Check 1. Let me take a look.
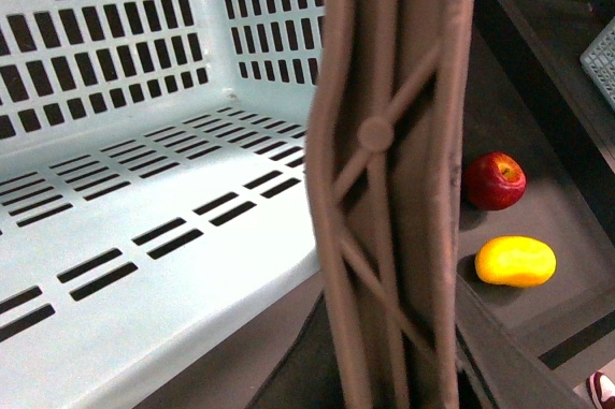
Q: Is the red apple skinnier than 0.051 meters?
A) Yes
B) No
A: B
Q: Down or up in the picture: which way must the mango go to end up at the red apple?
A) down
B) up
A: B
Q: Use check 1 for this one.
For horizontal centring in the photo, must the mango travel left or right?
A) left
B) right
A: A
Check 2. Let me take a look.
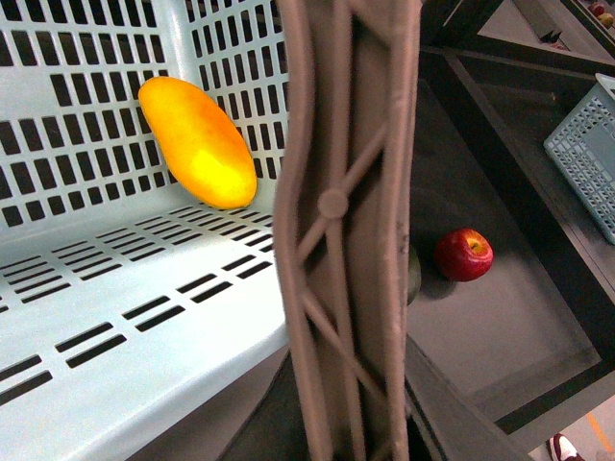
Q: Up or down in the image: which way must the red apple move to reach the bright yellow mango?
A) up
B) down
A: A
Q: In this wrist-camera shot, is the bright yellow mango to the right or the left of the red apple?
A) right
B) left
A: B
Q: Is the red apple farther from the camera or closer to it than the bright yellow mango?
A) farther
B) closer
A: A
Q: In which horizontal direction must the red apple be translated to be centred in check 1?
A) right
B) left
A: B
